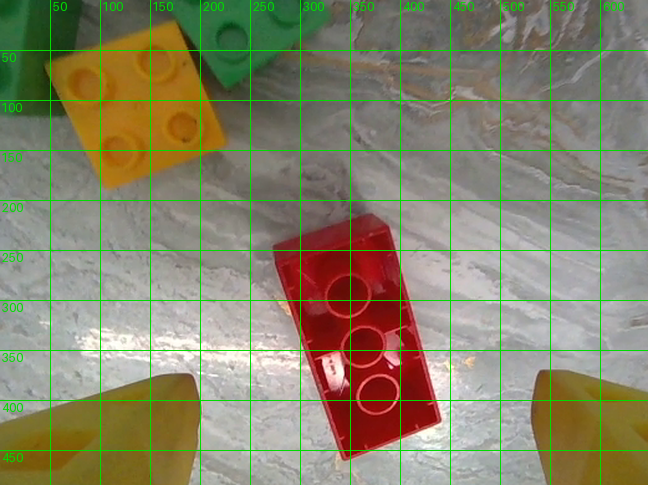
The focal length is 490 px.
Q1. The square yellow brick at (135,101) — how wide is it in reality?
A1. 1.2 in.

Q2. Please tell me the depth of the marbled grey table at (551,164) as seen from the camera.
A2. 6.4 in.

